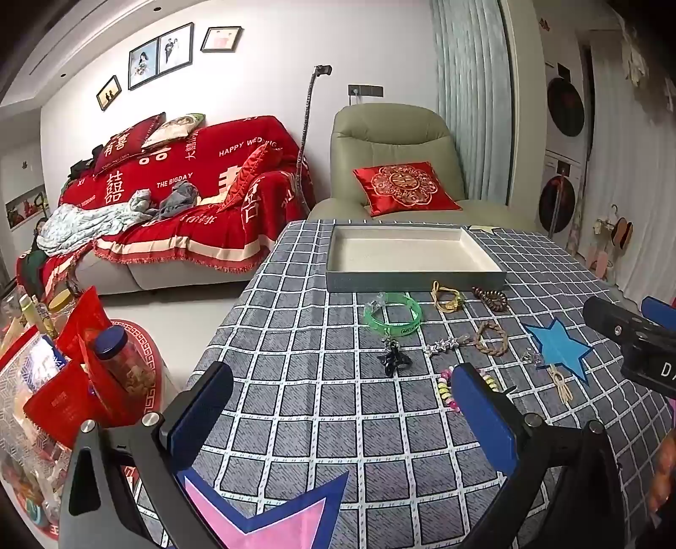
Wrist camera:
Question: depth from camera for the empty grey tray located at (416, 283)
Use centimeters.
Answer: 37.2

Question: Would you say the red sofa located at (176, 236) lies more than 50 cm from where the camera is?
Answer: Yes.

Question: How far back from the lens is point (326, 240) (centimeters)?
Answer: 55.9

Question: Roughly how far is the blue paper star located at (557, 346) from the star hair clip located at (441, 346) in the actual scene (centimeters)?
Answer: 18.3

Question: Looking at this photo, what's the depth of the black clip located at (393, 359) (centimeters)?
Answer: 27.2

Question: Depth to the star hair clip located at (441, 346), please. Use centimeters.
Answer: 27.8

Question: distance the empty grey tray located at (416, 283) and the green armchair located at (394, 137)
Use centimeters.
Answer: 126.5

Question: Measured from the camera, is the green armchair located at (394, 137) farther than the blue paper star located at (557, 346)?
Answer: Yes.

